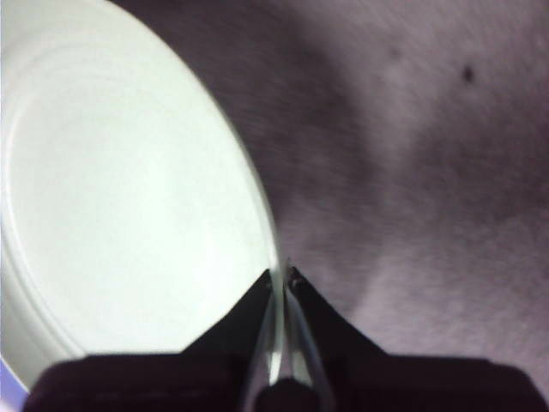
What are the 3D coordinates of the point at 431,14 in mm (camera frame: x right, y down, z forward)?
(49, -63, 128)

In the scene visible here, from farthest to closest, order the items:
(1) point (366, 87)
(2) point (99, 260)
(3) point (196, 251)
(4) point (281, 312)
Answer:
(2) point (99, 260), (3) point (196, 251), (1) point (366, 87), (4) point (281, 312)

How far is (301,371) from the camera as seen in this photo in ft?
0.31

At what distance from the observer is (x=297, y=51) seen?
0.15m

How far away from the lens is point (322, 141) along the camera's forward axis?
0.15 metres

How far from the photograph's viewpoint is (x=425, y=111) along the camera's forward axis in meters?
0.13

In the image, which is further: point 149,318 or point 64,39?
point 149,318

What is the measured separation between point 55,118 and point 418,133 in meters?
0.15

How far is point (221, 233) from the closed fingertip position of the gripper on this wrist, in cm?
3.3

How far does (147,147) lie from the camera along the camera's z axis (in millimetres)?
156

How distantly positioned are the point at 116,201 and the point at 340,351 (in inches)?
5.07

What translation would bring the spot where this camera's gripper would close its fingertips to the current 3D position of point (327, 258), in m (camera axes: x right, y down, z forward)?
(0.019, -0.004, 0.025)

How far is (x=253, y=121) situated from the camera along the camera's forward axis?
162 mm

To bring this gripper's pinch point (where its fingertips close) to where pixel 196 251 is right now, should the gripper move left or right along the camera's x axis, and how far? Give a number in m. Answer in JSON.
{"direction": "left", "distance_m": 0.035}

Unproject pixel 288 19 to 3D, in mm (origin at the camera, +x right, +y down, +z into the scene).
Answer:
(3, -70, 146)

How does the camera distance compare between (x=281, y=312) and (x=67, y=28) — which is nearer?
(x=281, y=312)

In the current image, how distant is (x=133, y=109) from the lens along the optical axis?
0.15m

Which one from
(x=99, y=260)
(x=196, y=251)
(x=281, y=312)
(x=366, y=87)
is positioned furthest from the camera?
(x=99, y=260)

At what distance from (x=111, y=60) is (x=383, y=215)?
119mm

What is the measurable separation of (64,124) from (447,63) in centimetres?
15.6

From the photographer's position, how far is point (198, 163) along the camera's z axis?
14.8 centimetres

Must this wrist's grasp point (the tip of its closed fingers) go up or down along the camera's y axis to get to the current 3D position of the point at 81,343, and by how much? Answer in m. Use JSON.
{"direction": "down", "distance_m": 0.046}

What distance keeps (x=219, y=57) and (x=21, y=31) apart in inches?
3.12

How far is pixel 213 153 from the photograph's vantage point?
144 millimetres

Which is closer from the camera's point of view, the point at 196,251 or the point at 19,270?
the point at 196,251

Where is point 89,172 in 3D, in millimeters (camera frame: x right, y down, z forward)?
(-85, -14, 173)

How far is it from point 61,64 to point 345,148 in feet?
0.39
